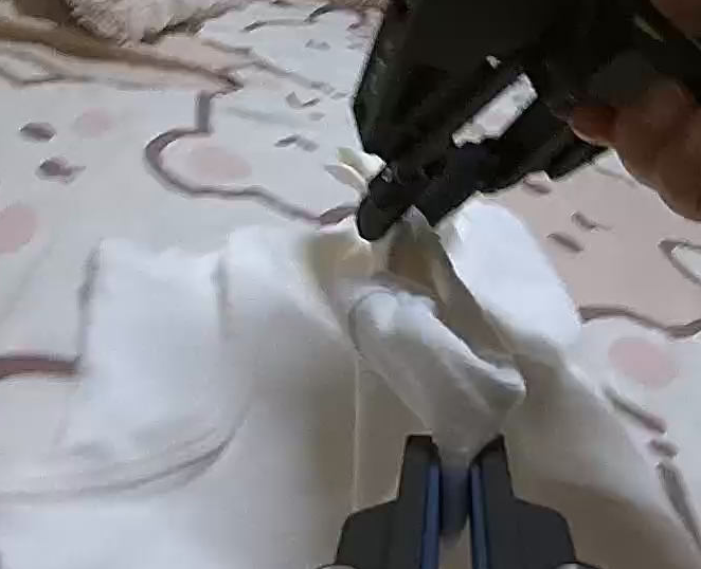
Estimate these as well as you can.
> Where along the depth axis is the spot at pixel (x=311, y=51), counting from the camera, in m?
0.695 m
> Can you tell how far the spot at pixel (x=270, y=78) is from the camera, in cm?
58.0 cm
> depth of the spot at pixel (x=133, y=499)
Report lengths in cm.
18.9 cm
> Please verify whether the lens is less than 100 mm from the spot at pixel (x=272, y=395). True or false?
false
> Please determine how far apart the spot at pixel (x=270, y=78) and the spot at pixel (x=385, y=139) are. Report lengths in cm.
42.4 cm
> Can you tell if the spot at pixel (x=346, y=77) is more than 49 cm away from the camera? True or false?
true
